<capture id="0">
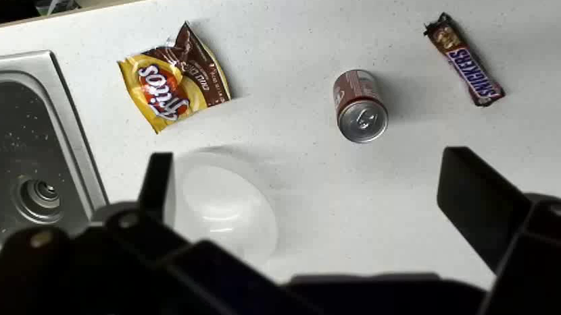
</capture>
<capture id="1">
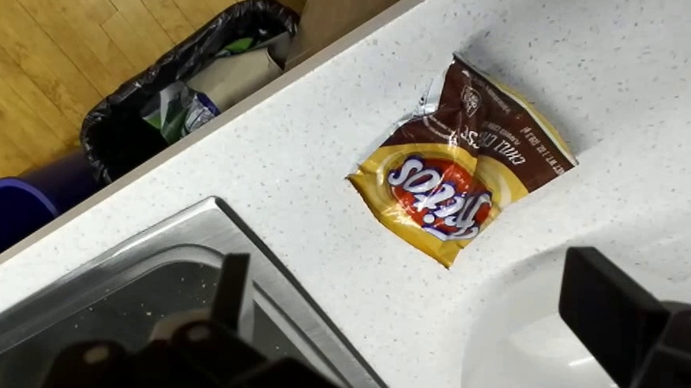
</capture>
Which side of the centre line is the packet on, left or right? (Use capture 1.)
right

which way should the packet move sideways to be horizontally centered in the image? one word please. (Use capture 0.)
right

